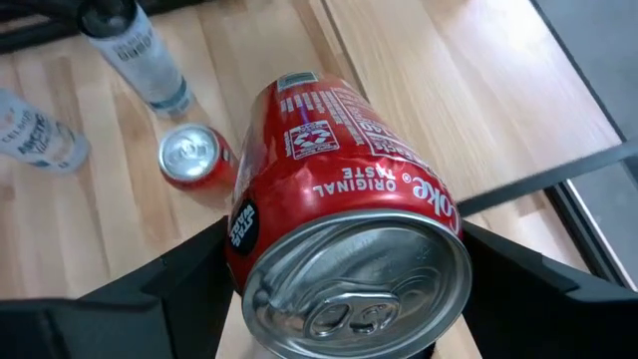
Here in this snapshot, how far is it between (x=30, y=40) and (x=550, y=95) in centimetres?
63.8

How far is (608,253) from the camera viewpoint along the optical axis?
0.380m

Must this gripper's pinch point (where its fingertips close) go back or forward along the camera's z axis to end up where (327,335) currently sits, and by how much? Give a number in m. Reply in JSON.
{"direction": "back", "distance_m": 0.030}

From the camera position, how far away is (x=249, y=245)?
0.071 m

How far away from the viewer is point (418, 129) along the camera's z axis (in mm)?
273

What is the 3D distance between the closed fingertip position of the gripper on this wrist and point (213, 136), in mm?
217

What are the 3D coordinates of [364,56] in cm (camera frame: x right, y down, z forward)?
(4.3, -10.9, 29.3)

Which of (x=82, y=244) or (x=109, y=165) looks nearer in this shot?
(x=82, y=244)

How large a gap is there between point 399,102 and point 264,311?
0.243m

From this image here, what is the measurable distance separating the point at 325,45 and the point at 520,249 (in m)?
0.443

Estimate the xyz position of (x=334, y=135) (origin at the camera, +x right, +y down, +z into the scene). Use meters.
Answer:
(0.004, -0.011, 0.083)

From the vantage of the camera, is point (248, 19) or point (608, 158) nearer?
point (608, 158)

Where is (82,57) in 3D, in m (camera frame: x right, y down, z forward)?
(-0.330, -0.168, 0.450)

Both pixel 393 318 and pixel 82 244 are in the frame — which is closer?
pixel 393 318

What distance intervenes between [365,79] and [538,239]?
304 millimetres

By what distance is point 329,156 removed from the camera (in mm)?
74

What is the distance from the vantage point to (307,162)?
7.4cm

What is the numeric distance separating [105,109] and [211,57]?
158 mm

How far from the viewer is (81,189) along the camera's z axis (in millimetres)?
395

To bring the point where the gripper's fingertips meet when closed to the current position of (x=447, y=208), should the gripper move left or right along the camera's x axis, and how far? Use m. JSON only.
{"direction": "right", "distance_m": 0.020}

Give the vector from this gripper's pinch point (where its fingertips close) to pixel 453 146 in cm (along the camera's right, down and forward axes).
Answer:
(10.2, -4.5, 16.0)

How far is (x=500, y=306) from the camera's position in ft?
0.247

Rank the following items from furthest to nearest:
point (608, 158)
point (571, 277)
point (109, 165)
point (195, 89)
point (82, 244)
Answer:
point (195, 89), point (109, 165), point (82, 244), point (608, 158), point (571, 277)

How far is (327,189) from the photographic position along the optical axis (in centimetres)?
6.8

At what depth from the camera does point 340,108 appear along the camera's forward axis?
103mm

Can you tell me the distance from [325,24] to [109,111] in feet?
1.063

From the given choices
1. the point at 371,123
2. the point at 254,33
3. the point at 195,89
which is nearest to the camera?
the point at 371,123
